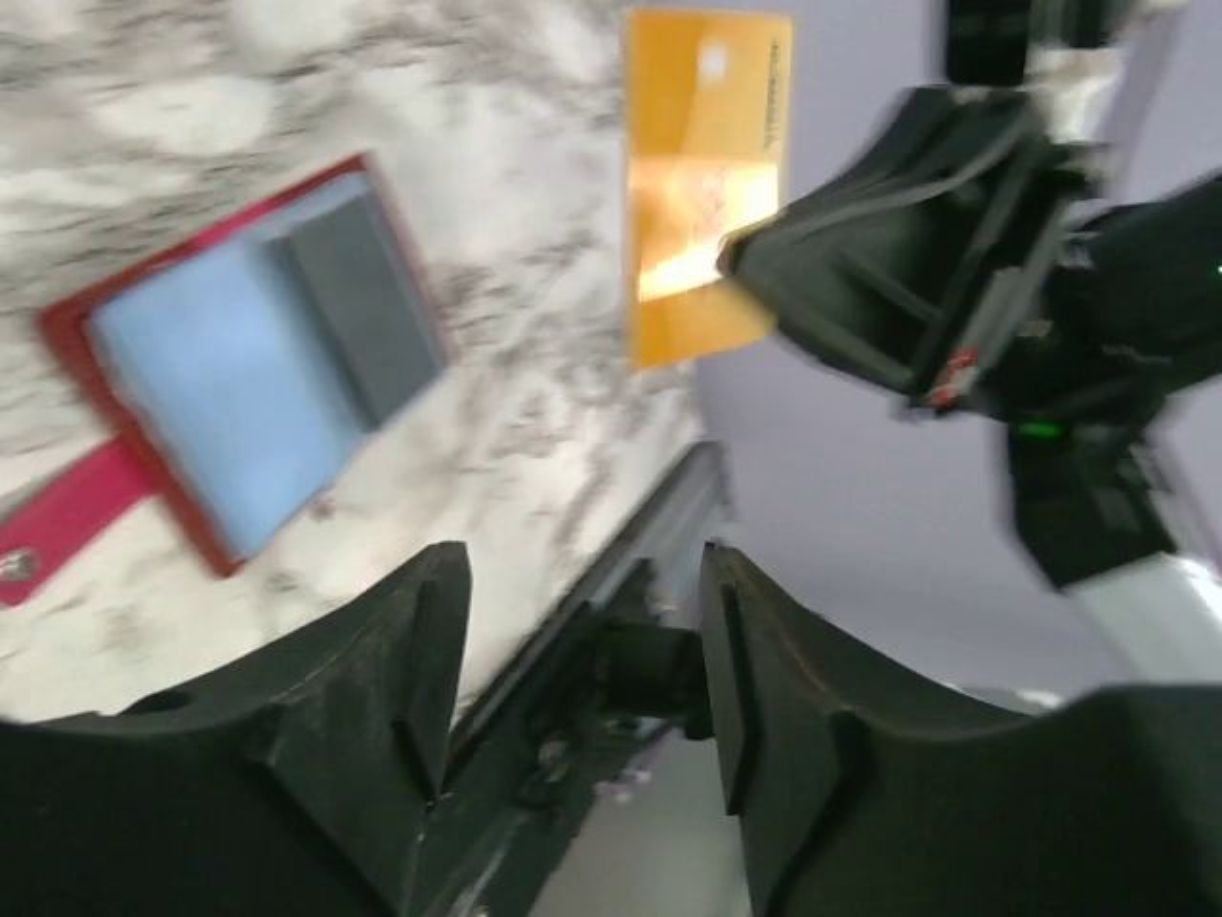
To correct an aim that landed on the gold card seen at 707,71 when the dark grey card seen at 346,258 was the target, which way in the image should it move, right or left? Left
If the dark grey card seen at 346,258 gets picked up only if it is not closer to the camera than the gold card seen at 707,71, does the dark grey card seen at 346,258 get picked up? Yes
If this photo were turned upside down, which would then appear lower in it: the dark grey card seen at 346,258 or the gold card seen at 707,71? The gold card
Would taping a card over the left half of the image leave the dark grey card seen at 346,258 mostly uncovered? No
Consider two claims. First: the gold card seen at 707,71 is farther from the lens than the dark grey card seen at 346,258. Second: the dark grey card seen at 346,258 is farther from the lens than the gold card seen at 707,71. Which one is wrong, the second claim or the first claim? The first claim
